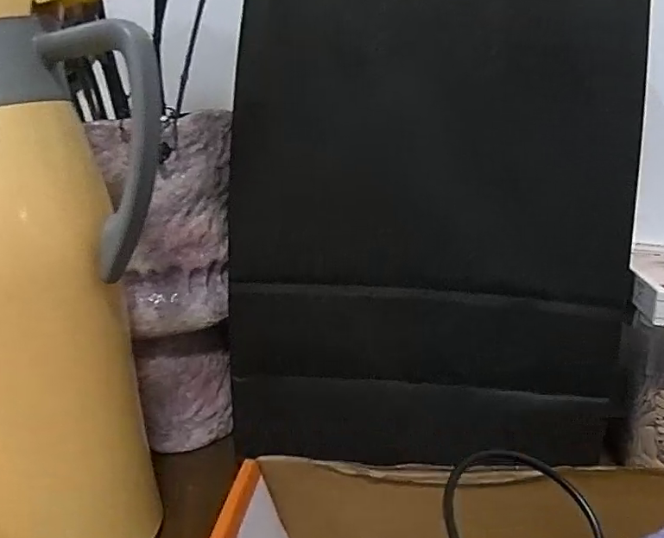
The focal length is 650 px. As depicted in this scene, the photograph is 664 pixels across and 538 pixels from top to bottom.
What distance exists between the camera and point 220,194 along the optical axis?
0.437 metres

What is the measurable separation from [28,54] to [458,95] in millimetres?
242

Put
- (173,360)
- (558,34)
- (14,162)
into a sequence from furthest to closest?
(173,360), (558,34), (14,162)

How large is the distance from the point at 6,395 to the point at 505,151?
30.4 cm

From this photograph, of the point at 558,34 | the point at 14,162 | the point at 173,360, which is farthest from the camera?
the point at 173,360

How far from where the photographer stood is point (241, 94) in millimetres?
404

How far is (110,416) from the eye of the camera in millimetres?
322

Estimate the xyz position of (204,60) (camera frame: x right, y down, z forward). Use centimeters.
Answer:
(-10.2, -16.4, 47.6)

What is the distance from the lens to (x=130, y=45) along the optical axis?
27.9 cm

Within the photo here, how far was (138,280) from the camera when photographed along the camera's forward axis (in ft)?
1.360

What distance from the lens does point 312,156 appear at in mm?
402

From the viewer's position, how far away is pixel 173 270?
423 mm

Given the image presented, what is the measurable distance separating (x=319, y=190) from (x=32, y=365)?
0.667ft

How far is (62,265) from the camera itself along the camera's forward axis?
0.290 m

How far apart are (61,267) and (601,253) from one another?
30.3cm

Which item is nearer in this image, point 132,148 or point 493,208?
point 132,148

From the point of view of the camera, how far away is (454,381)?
1.335 feet

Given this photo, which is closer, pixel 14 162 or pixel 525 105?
pixel 14 162

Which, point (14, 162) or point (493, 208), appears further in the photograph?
point (493, 208)

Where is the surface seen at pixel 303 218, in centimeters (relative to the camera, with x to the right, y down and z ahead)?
(-1.9, -3.2, 41.0)

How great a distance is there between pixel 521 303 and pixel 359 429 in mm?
138

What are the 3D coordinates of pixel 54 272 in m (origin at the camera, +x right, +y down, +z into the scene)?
(-0.132, -0.005, 0.288)

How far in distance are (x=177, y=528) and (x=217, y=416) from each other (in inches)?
4.44
